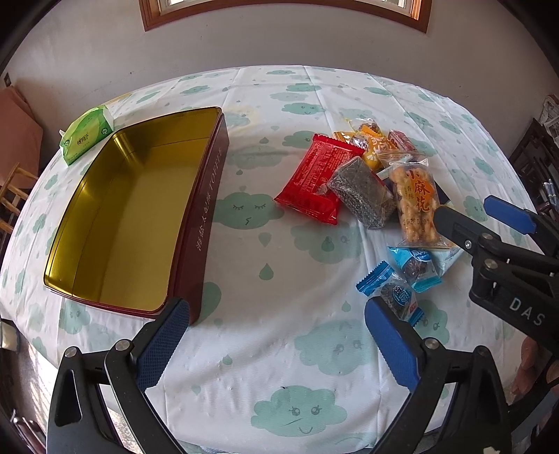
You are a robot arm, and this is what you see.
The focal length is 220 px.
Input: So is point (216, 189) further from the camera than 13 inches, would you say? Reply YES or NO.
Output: NO
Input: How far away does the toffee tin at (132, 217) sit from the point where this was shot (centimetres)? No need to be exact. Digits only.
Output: 20
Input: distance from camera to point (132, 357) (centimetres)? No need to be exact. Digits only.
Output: 6
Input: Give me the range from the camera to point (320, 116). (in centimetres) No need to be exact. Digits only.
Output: 29
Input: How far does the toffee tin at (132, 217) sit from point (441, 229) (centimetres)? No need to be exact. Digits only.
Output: 29
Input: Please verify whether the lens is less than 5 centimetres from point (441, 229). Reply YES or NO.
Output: NO
